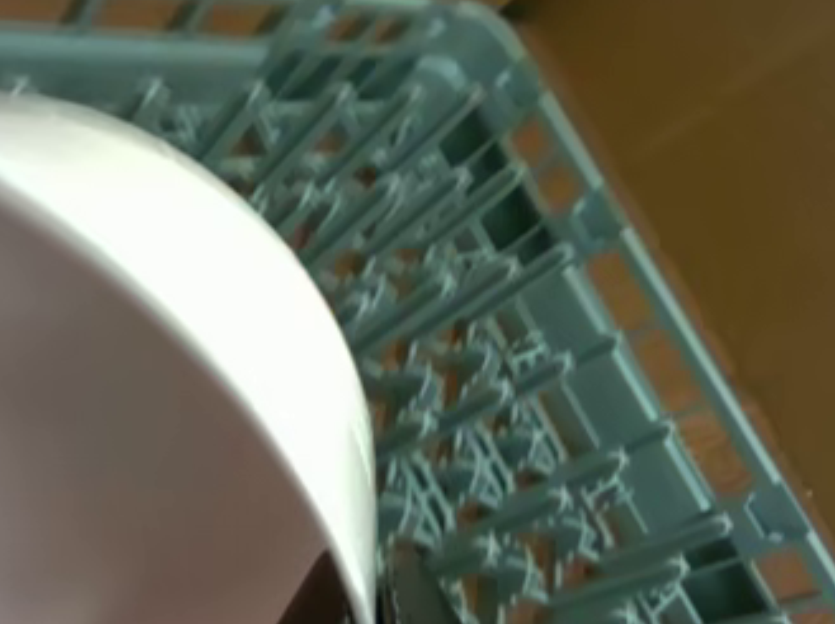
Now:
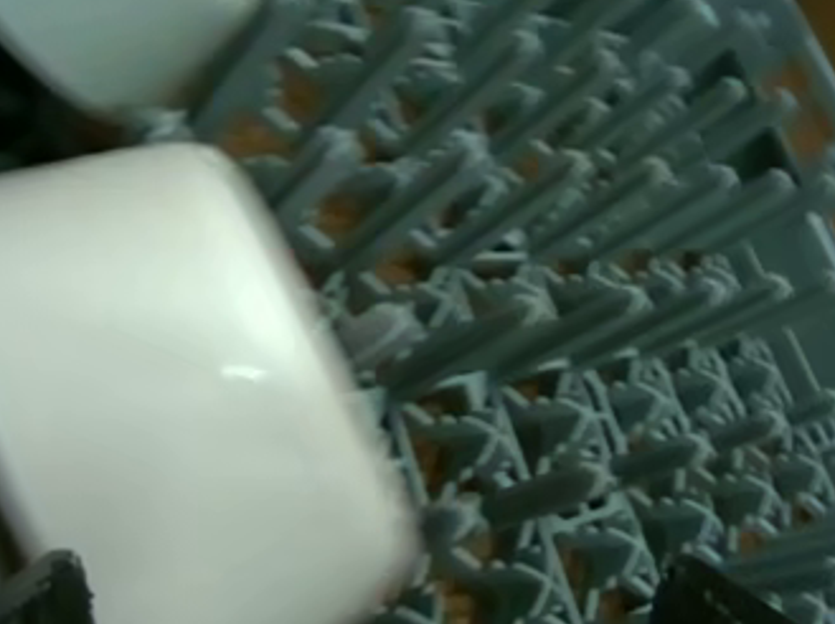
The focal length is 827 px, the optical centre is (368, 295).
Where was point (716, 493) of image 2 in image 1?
[483, 576]
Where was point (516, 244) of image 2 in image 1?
hidden
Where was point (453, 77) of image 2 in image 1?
hidden
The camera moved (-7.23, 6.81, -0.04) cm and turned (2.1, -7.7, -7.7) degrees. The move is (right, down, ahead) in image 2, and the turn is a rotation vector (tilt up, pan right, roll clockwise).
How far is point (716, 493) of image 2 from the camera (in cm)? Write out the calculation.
Match in image 1: (483, 576)
Lens distortion: small
Without the rotation = (483, 576) rotated by (-2.1, 7.7, 7.7) degrees = (558, 639)
Shift in x = 558 - 716 = -158 px
Pixels from centre = 558 - 368 = 190 px
Depth = (focal length * move right - pixels from centre * move ahead) / shift = (827 * (-7.23) - 190 * (-0.04)) / (-158) = (-5979.21 - (-7.6)) / (-158) = -5971.61 / (-158) = 37.8 cm
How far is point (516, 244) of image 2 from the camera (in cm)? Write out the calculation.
Match in image 1: hidden, so can't triangulate
Depth by eye: about 38.4 cm
